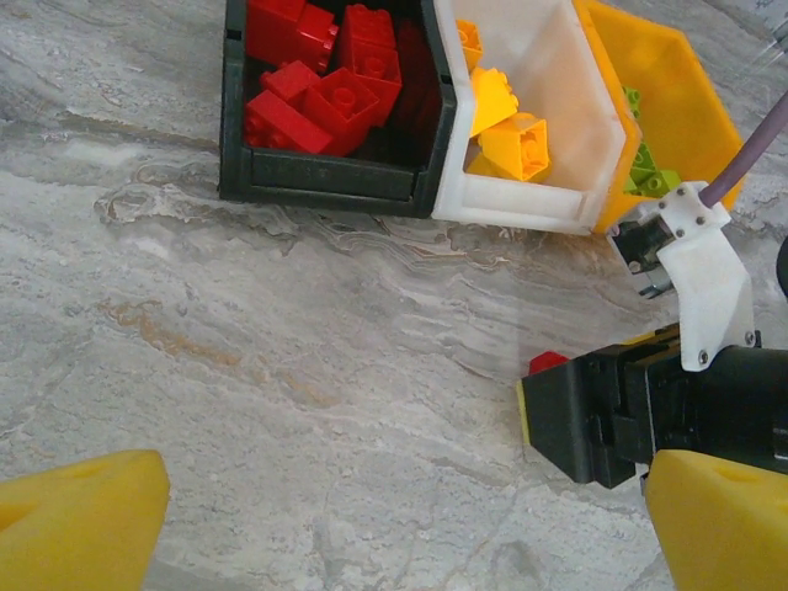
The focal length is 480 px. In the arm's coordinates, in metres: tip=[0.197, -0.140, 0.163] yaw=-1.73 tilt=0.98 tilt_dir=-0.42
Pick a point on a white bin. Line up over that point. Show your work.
White bin: at (530, 63)
Where the gripper would land: (289, 518)
Offset right in the picture ≈ 0.152 m
Offset up in the picture ≈ 0.336 m
Picture right, in the arm's axes = (cos(yaw), sin(yaw)) = (cos(-1.73), sin(-1.73)) = (-0.159, -0.987)
Picture up, in the arm's axes = (-sin(yaw), cos(yaw)) = (0.987, -0.159)
Move = offset right × picture right + offset up × picture up = 0.152 × (-0.159, -0.987) + 0.336 × (0.987, -0.159) = (0.307, -0.203) m
New position = tip + move = (0.197, -0.140) + (0.307, -0.203) = (0.504, -0.343) m
Distance to move = √(0.307² + (-0.203)²) = 0.368 m
Already lined up (within 0.02 m)? 0.368 ≥ 0.02, so no
